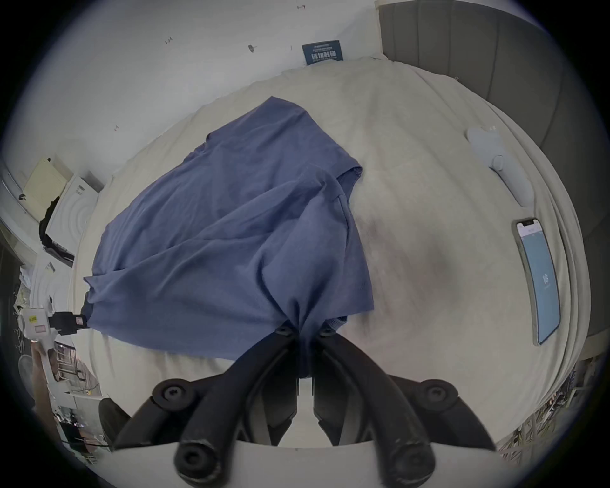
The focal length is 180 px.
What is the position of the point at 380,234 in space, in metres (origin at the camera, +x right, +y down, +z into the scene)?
(0.064, -0.008, 0.146)

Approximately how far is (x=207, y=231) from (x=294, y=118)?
0.203 m

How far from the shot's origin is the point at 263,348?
0.239ft

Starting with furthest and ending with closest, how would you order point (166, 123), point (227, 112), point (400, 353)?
1. point (166, 123)
2. point (227, 112)
3. point (400, 353)

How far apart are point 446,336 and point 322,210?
0.480 feet

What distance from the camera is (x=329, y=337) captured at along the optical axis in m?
0.081

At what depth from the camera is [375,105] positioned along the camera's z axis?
0.224m

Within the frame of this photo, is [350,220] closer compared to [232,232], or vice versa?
[350,220]

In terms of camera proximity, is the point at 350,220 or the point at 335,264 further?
the point at 350,220

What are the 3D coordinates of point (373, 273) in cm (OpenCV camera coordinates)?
(5.4, 2.3, 13.6)

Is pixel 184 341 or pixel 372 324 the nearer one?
pixel 372 324

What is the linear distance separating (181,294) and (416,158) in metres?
0.309

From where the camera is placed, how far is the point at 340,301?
0.123 meters

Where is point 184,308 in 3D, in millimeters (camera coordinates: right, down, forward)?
(-133, 71, 164)

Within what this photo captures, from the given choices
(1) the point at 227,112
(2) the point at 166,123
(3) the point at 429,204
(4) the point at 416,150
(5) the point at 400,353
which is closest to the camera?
(5) the point at 400,353

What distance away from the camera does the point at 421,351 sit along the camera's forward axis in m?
0.102

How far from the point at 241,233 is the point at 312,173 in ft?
0.300

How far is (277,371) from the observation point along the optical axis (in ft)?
0.206

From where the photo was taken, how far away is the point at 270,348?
0.073 meters

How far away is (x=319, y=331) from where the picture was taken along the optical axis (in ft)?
0.290

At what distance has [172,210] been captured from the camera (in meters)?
0.231

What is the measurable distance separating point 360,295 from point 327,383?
73 millimetres

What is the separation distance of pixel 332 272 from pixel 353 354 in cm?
6.2
